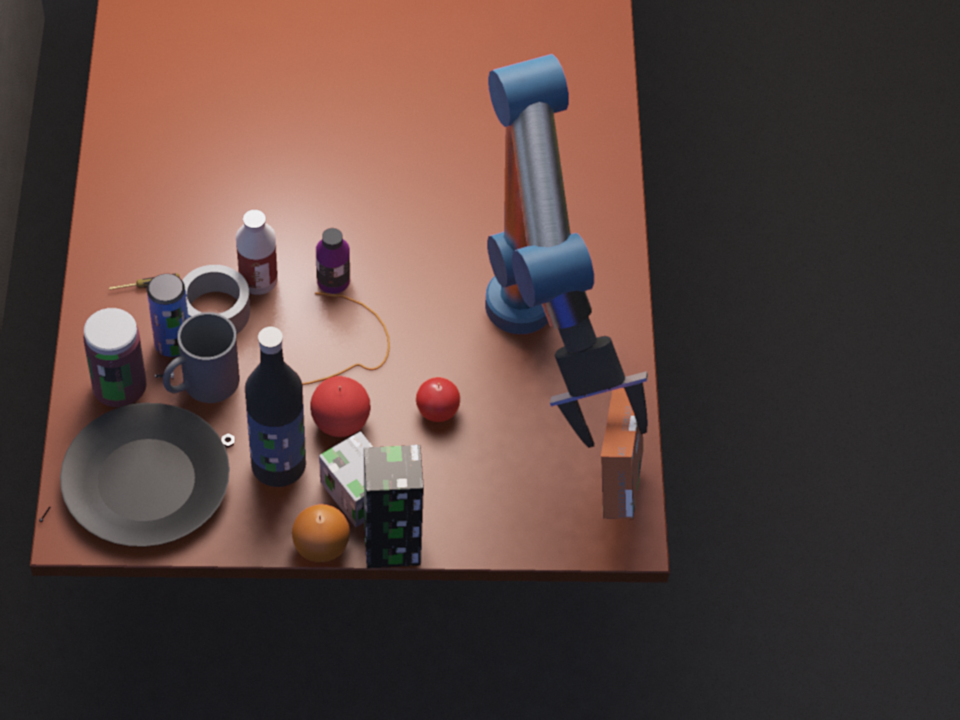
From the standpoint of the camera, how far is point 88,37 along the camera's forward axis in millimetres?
4699

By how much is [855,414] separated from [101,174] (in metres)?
1.617

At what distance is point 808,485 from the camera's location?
4.132 m

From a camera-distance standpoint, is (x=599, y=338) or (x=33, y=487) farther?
(x=33, y=487)

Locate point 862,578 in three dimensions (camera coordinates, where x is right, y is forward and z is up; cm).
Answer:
(69.4, 402.3, -39.7)

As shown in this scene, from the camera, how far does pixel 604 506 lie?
2.876 metres

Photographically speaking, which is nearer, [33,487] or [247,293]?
[247,293]

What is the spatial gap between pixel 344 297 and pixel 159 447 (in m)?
0.360

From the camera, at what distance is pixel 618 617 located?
395.7 cm

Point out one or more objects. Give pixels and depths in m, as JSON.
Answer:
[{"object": "can", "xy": [167, 311], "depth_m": 3.042}]

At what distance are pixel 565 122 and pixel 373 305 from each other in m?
0.458

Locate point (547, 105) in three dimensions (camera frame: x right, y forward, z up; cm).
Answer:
(8.7, 284.5, 32.7)

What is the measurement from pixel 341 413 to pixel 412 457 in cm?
22.3

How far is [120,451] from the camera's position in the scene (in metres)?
3.039

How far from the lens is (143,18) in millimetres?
3504

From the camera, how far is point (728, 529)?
4071 millimetres

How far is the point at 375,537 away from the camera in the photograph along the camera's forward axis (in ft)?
9.477

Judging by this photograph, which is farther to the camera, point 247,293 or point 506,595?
point 506,595
